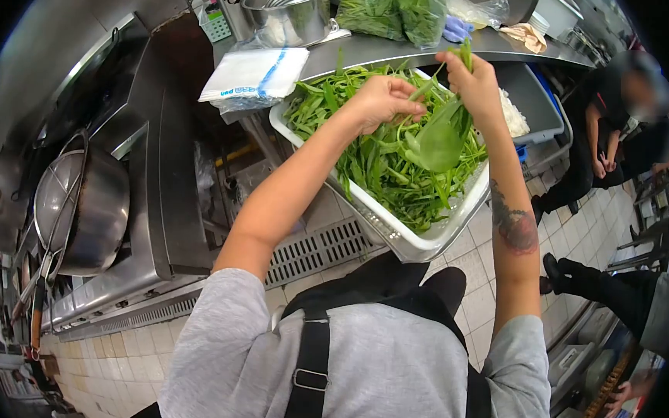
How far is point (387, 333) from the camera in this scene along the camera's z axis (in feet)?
0.79

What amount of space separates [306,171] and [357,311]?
0.591ft

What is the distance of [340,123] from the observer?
27.8cm

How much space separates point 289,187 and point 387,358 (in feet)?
0.75

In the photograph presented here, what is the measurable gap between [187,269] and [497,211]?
0.62 metres

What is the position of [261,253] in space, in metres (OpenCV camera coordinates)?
(-0.093, 0.056, 0.293)

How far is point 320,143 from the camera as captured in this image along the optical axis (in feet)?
0.93

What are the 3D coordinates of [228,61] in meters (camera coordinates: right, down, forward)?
(-0.234, -0.340, 0.428)

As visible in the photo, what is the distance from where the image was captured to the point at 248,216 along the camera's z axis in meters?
0.29

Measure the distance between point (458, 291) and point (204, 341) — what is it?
69.2 centimetres

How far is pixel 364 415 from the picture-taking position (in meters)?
0.14

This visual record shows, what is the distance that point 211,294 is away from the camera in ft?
0.68

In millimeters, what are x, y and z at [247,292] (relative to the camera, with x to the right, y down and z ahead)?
(-90, 86, 224)

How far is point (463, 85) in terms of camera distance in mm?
247

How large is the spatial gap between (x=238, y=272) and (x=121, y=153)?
0.59 metres

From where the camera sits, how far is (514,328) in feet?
0.64

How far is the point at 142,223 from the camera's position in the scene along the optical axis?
39.1cm

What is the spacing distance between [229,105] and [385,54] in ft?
1.33
